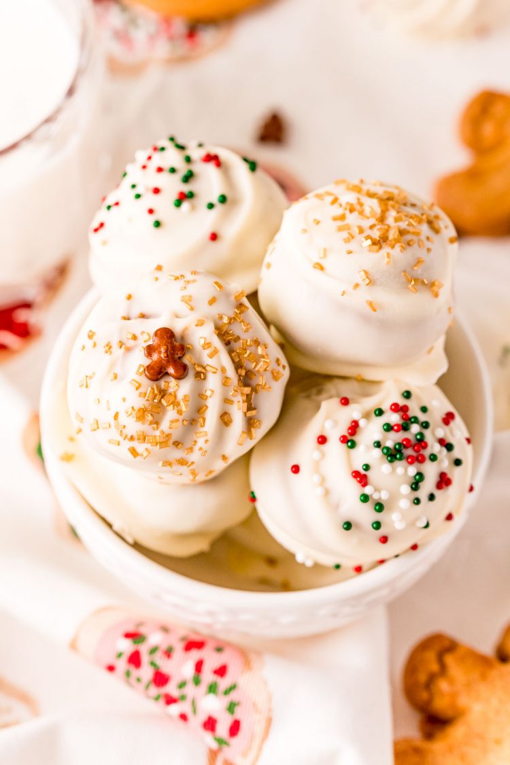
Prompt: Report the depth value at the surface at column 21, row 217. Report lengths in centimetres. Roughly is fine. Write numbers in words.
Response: Forty centimetres.

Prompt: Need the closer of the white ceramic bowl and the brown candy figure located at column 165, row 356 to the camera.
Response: The brown candy figure.

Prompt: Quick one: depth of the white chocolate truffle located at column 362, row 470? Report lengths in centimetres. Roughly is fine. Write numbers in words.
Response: Twenty-eight centimetres.

